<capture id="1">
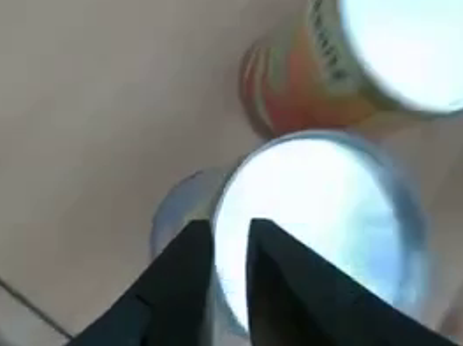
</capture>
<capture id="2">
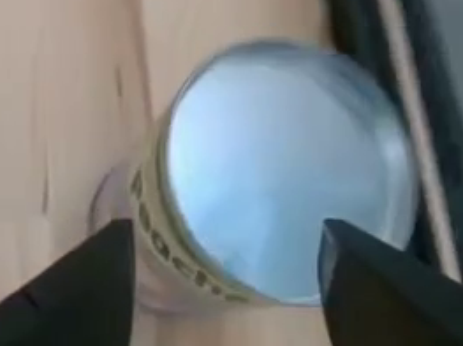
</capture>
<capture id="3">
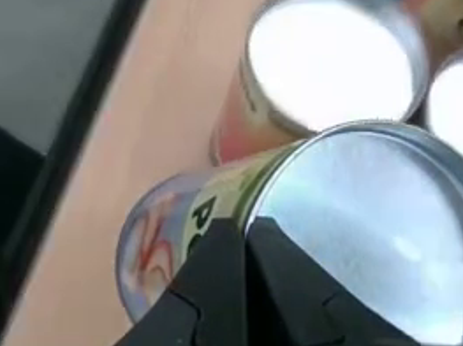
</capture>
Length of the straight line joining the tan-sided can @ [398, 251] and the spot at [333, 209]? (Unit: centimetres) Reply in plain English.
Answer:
Around 1.8 centimetres.
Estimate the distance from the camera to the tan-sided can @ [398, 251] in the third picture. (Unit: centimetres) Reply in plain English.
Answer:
12.7 centimetres or so.
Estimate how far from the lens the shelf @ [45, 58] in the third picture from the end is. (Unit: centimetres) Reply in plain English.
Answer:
It's about 22.6 centimetres away.
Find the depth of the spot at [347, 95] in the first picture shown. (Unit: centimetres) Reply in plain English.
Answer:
I'd say 17.9 centimetres.
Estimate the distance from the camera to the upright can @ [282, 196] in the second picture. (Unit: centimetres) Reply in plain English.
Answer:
It's about 13.5 centimetres away.
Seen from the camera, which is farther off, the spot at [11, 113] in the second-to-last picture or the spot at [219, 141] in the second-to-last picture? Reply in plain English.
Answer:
The spot at [11, 113] in the second-to-last picture, I'd say.
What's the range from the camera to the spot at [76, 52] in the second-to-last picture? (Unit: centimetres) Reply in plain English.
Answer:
Somewhere near 22.8 centimetres.
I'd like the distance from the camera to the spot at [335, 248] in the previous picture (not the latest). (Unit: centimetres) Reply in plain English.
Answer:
About 10.0 centimetres from the camera.
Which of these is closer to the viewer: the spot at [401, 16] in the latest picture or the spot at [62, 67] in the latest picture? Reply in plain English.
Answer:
The spot at [401, 16] in the latest picture is closest.
